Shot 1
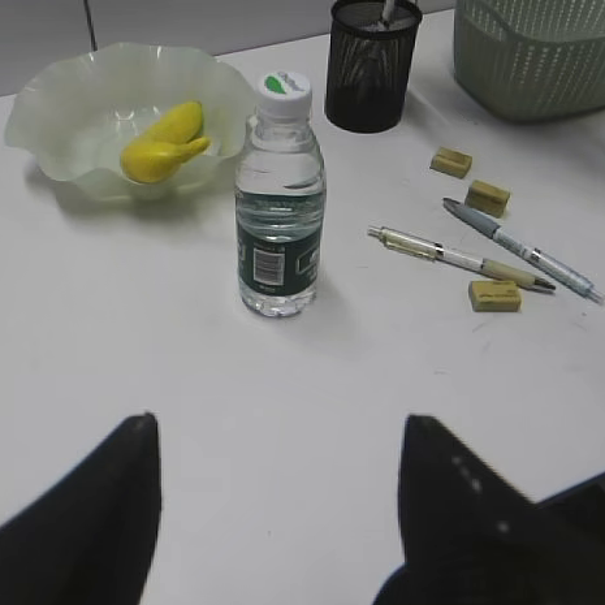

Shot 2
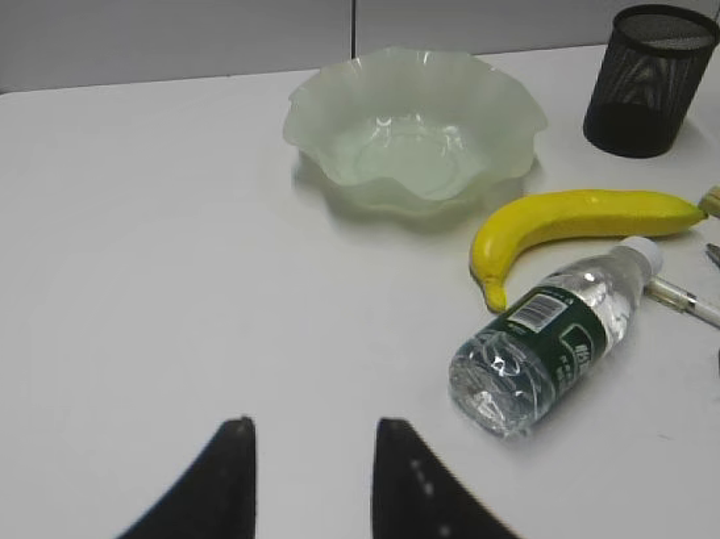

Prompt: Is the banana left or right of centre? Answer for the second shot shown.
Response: Right

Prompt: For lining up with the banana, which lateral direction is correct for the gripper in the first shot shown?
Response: Left

